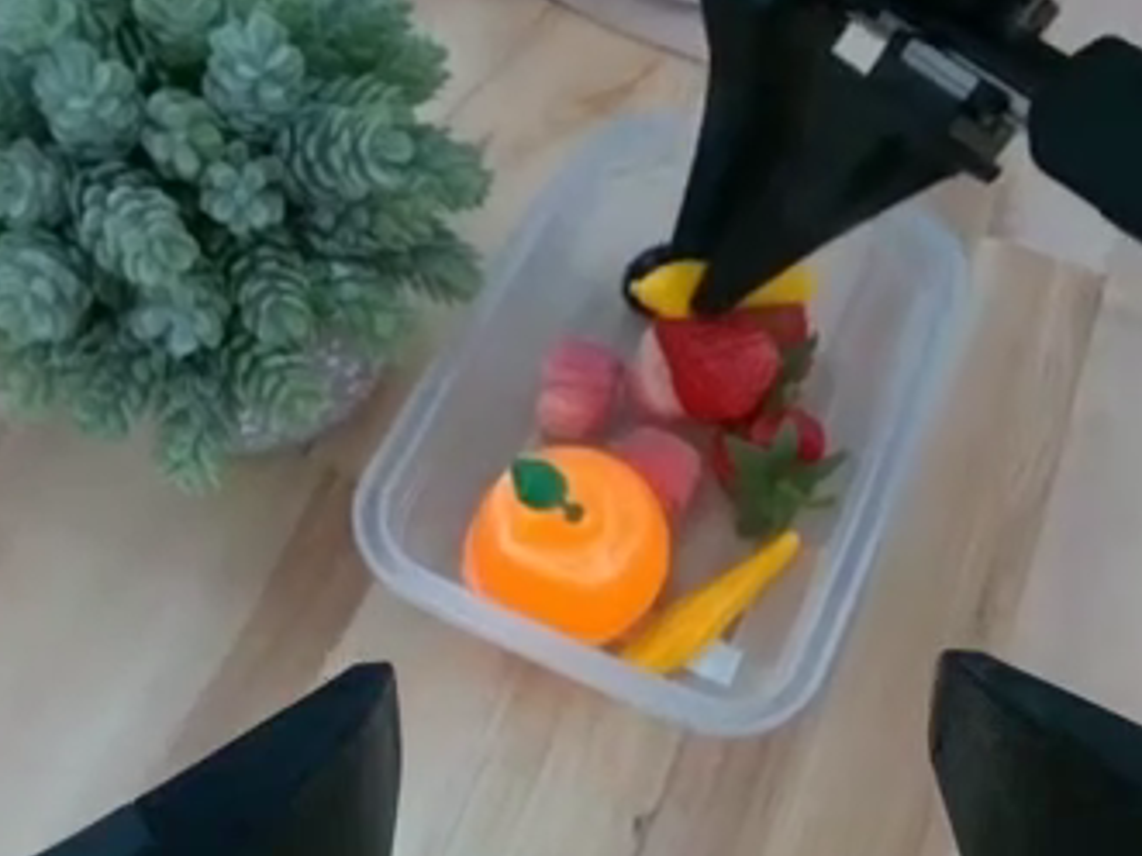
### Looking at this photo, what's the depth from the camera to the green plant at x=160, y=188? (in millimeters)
240 mm

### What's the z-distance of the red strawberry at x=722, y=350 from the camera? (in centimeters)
30.8 cm

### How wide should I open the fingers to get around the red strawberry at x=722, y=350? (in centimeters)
3.1 cm

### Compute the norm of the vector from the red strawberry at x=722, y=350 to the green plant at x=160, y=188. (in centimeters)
15.0 cm

